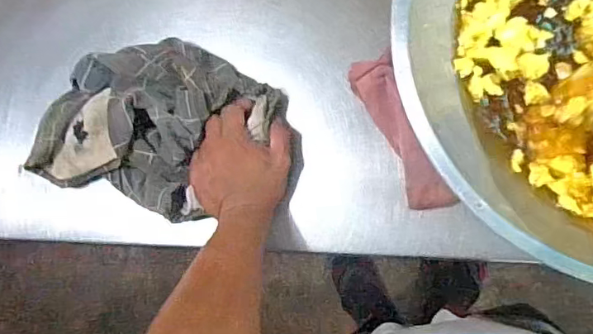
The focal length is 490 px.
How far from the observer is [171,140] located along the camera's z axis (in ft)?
1.81

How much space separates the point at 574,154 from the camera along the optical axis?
19.96 inches

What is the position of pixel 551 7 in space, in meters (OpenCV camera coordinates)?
(0.260, -0.163, 0.518)

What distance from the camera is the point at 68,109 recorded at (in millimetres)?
558

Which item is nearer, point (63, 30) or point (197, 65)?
point (197, 65)

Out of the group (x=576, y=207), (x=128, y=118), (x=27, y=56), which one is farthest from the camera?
(x=27, y=56)

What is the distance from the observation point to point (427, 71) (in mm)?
481

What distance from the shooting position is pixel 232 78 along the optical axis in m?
0.57

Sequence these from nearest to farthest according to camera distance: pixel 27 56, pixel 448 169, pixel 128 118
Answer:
pixel 448 169 < pixel 128 118 < pixel 27 56

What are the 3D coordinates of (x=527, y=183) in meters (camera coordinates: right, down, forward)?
(0.234, 0.017, 0.514)

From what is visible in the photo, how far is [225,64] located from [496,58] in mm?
296

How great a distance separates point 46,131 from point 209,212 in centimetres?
21.1

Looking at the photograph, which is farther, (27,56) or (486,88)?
(27,56)

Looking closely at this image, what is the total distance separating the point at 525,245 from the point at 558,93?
6.92 inches

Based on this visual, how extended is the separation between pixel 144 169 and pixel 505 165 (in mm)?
391

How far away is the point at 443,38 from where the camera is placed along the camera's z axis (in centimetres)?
51.6

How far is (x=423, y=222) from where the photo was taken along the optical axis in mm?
560

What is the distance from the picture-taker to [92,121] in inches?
21.71

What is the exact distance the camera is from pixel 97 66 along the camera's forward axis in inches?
22.51

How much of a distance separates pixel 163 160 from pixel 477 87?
34.9cm

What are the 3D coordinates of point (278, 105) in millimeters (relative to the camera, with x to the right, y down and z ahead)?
(-21, -70, 559)

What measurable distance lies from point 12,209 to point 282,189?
0.41m
